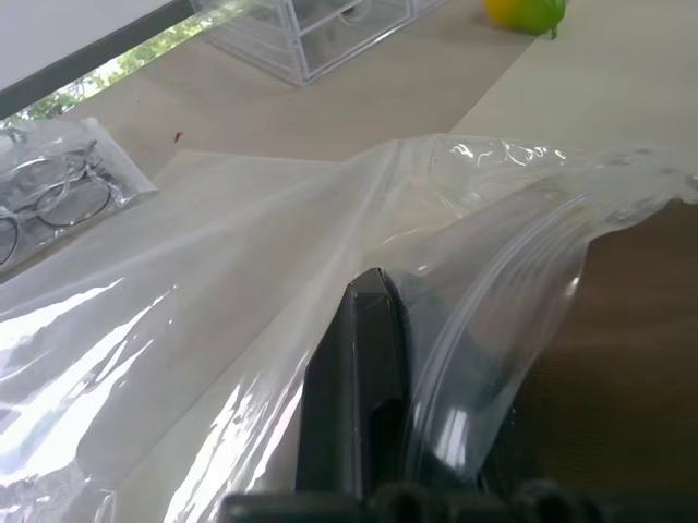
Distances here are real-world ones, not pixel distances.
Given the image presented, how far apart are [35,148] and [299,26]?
0.668 ft

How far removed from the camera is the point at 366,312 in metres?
0.073

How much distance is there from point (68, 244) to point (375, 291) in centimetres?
22.8

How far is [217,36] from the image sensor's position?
427 mm

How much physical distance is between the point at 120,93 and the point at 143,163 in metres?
0.133

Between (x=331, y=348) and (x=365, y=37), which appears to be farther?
(x=365, y=37)

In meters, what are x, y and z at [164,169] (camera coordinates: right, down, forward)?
(-0.128, -0.065, 0.296)

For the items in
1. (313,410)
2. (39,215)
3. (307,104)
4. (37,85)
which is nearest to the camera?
(313,410)

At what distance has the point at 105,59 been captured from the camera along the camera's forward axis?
528 millimetres

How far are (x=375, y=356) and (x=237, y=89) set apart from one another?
349mm

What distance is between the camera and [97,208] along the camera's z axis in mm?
251

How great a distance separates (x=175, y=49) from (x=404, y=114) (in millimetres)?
269

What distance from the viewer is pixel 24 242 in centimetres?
23.8

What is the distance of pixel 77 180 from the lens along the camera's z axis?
25.9 cm

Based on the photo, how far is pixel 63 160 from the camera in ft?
0.876

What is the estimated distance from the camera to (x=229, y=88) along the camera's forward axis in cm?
36.3

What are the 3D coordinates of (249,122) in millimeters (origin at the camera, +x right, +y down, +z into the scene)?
(-76, -107, 326)

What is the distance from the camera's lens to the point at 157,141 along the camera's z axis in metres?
0.323

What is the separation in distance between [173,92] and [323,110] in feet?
0.478

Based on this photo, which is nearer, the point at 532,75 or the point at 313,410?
the point at 313,410

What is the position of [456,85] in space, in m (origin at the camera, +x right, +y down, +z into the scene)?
(0.081, -0.135, 0.324)

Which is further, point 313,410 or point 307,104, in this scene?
point 307,104

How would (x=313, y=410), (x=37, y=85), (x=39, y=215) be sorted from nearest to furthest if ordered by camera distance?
(x=313, y=410) < (x=39, y=215) < (x=37, y=85)
